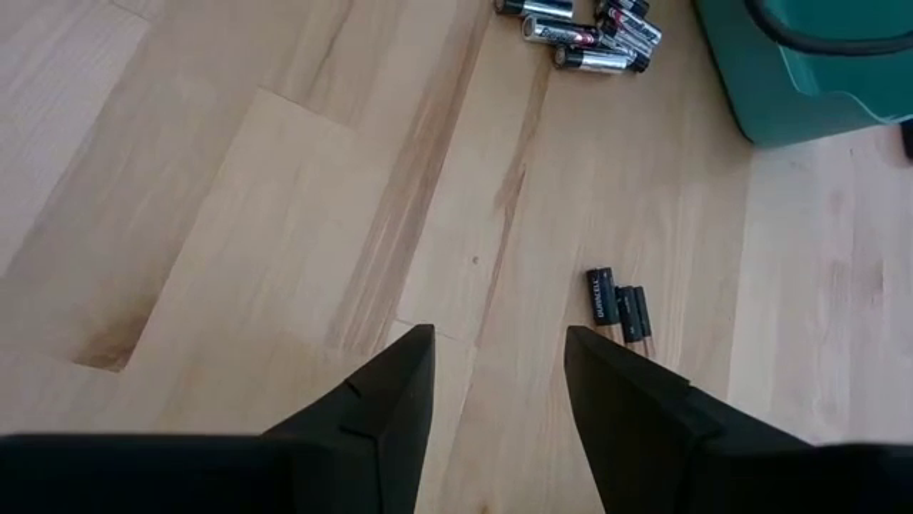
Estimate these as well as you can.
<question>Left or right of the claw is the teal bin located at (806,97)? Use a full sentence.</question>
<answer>To reach the teal bin located at (806,97), the hand has to go right.</answer>
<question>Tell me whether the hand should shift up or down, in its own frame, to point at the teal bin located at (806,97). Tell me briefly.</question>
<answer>You'd move up.</answer>
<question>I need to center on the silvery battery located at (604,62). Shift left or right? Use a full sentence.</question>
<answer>The silvery battery located at (604,62) lies to the gripper's right.</answer>
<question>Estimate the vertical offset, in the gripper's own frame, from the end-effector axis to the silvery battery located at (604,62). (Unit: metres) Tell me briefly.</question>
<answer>You'd move 0.071 m up.</answer>
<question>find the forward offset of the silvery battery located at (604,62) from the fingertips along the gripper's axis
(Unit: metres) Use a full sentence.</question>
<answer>Along the gripper's pointing direction, the silvery battery located at (604,62) lies ahead of the fingertips by 0.222 m.</answer>
